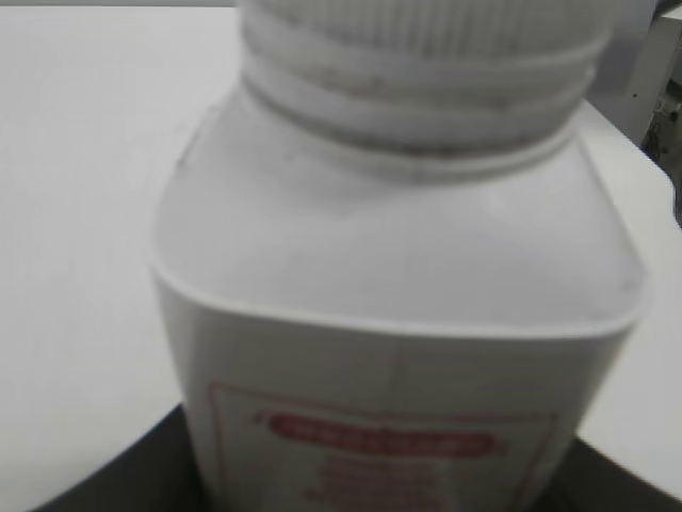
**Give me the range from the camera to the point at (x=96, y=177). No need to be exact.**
29 cm

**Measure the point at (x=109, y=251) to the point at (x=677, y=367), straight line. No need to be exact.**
24 cm

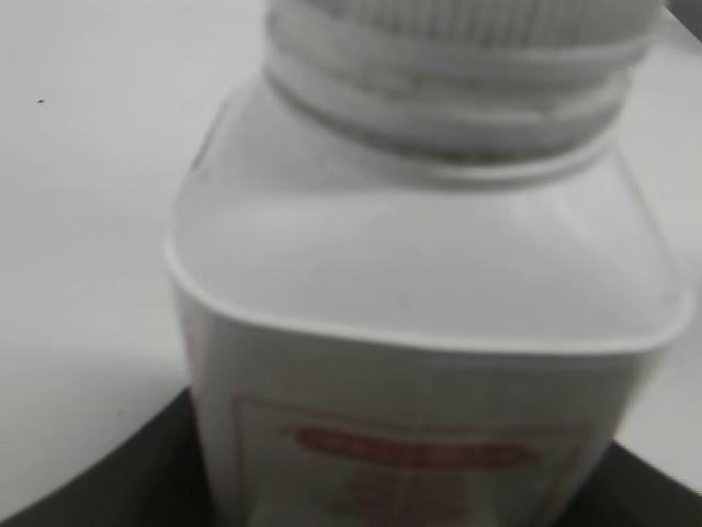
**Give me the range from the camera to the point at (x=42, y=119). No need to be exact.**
23 cm

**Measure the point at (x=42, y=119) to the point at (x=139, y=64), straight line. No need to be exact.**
6 cm

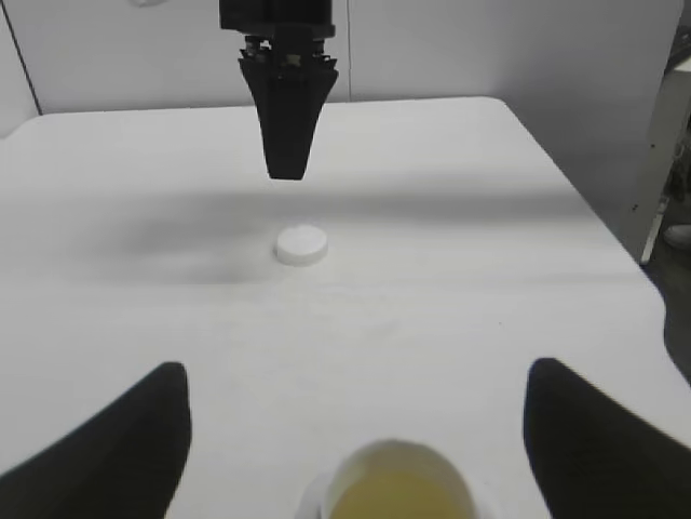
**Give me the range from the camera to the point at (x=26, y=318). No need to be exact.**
36 cm

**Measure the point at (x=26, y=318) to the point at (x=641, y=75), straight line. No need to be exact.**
74 cm

